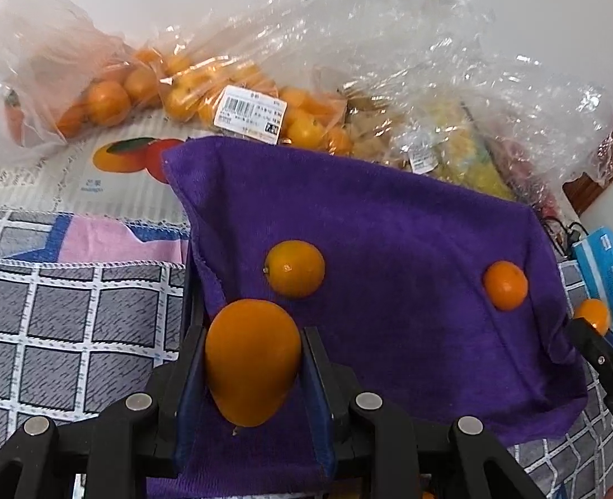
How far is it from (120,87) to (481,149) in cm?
34.5

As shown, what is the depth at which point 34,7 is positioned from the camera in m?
0.114

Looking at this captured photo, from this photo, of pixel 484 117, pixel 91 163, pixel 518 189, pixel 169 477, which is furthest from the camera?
pixel 518 189

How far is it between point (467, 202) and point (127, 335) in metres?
0.285

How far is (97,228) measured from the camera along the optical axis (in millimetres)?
190

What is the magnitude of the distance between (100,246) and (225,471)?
5.90 inches

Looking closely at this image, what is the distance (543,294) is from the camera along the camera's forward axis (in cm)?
27.2

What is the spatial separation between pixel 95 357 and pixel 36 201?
0.411 ft

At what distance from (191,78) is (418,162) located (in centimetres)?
21.1

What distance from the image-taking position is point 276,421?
0.537ft

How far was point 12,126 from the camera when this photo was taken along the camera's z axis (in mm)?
155

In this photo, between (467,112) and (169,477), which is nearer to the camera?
(169,477)

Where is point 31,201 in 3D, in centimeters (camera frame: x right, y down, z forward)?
(-18.9, -3.4, 18.1)

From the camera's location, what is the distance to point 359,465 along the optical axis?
65 mm

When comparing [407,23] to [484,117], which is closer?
[407,23]

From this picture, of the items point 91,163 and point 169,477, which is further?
point 91,163

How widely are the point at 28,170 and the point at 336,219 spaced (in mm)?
242

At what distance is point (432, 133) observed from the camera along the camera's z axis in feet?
0.964

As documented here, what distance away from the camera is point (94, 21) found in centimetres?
23.7

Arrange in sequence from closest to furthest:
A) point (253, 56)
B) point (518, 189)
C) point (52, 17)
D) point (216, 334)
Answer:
1. point (216, 334)
2. point (52, 17)
3. point (253, 56)
4. point (518, 189)

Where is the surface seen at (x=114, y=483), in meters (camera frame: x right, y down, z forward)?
(-0.033, 0.043, 0.044)

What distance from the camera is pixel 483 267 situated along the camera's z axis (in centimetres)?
27.9

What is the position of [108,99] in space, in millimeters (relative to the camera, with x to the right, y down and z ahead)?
(-157, -125, 228)
